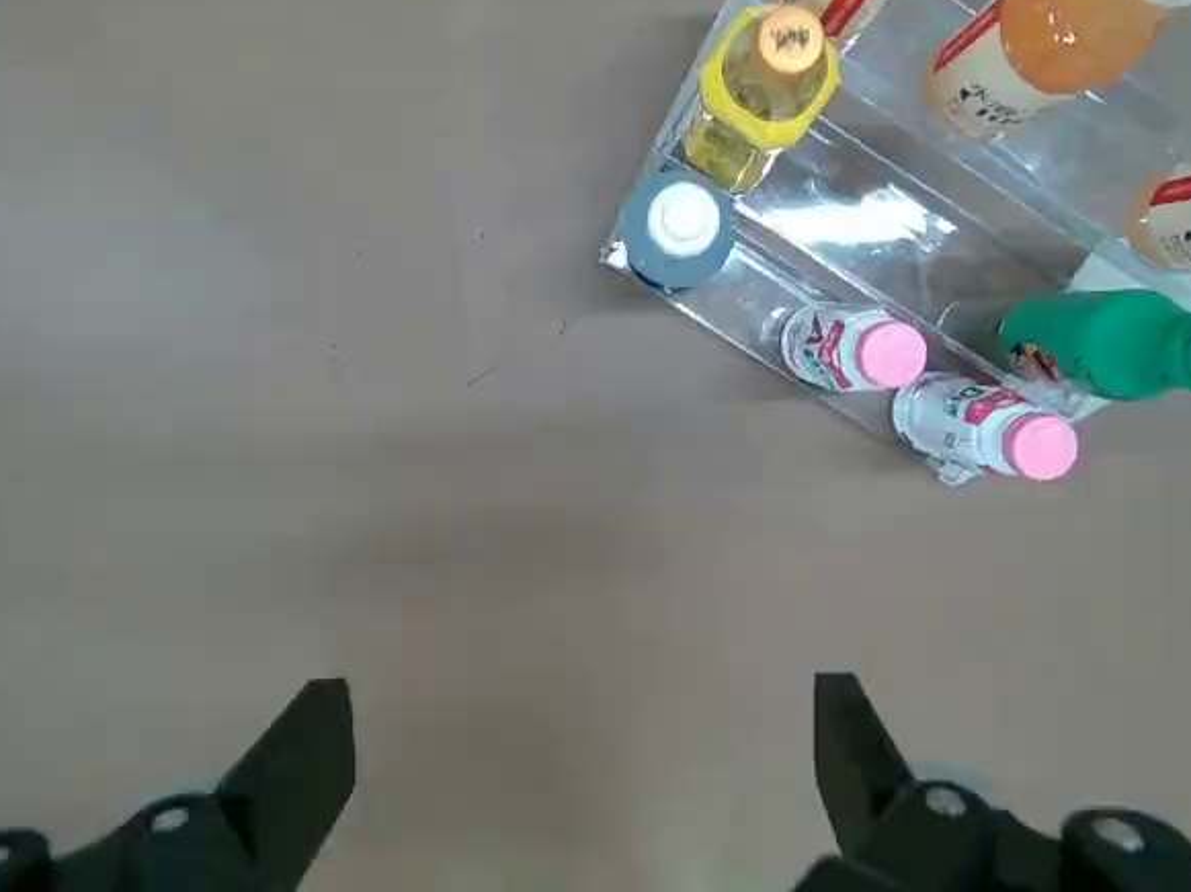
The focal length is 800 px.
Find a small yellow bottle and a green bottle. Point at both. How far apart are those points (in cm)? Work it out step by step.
Small yellow bottle: pixel (769, 76), depth ~ 35.0 cm
Green bottle: pixel (1126, 343), depth ~ 43.4 cm
Offset across the image ~ 23.9 cm
Depth offset = 43.4 - 35.0 = 8.4 cm
Straight-line distance = sqrt(offset across the image**2 + depth offset**2) = sqrt(23.9**2 + 8.4**2) = 25.3 cm
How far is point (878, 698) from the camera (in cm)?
69.7
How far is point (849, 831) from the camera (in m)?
0.116
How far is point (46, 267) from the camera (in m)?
0.654
